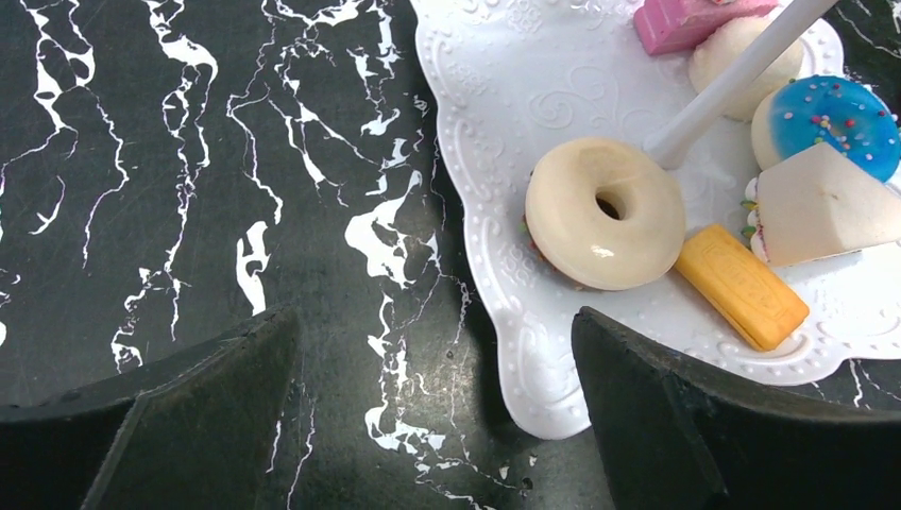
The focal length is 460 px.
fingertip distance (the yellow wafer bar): 144mm
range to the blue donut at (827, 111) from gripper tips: 218mm
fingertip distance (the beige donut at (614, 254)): 79mm
